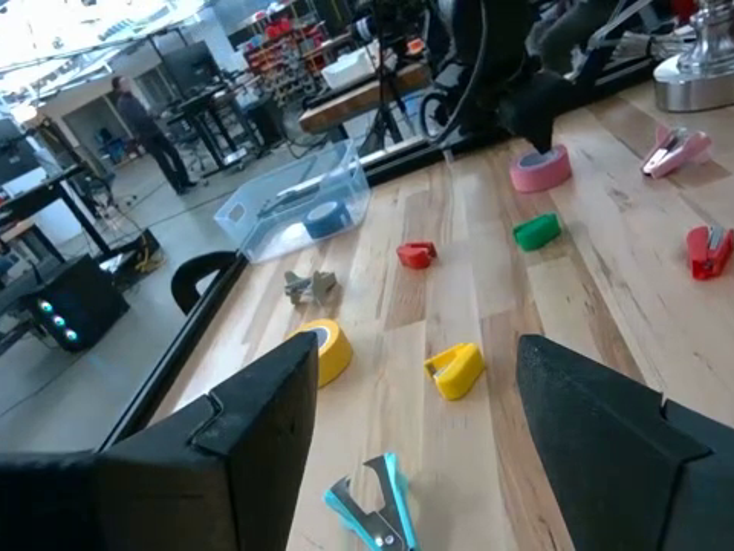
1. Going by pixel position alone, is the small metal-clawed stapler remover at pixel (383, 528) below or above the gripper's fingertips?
The small metal-clawed stapler remover at pixel (383, 528) appears below the gripper's fingertips in the photo.
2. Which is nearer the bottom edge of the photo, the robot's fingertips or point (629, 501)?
Point (629, 501) is closer to the bottom edge than the robot's fingertips.
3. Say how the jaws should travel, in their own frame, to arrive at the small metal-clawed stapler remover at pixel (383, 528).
Measured from the fingertips in the gripper frame, the small metal-clawed stapler remover at pixel (383, 528) lies 0.3 inches left, 5.9 inches down and 3.8 inches forward.
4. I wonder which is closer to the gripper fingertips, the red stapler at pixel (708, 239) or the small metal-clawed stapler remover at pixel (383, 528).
Looking at the red stapler at pixel (708, 239) and the small metal-clawed stapler remover at pixel (383, 528), the one closer to the robot's fingers is the small metal-clawed stapler remover.
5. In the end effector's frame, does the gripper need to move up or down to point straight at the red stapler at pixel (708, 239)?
To aim directly at the red stapler at pixel (708, 239), the end effector must shift, in its own frame, down.
